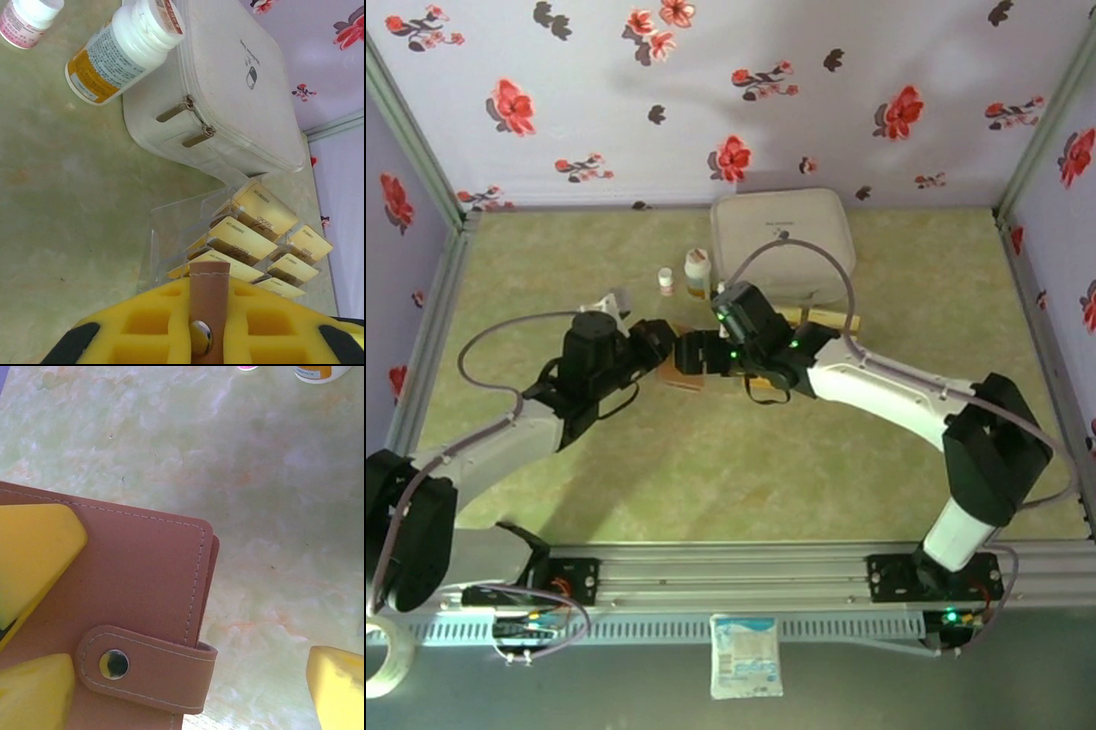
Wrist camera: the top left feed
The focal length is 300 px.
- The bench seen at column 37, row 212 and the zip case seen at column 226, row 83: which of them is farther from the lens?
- the zip case
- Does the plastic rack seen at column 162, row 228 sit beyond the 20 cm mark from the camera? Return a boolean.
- true
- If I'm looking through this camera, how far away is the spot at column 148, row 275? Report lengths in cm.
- 27.9 cm
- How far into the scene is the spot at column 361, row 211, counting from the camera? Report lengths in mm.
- 700 mm
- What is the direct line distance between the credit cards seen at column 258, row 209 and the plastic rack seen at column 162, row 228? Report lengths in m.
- 0.093 m
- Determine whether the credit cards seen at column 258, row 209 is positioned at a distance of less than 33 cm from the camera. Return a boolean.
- true
